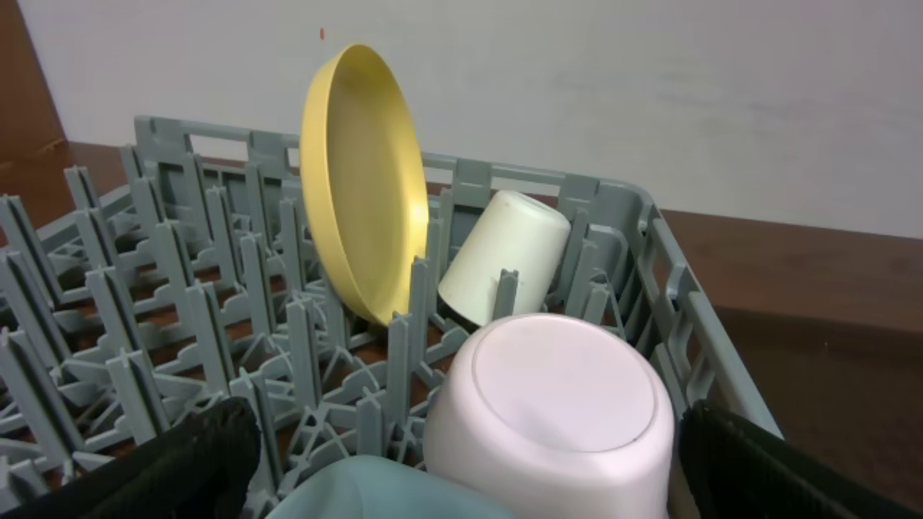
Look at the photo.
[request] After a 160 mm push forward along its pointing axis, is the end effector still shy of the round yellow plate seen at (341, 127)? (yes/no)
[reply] yes
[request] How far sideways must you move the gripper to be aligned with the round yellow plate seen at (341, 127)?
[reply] left 0.079 m
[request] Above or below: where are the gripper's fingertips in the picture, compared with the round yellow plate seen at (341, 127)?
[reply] below
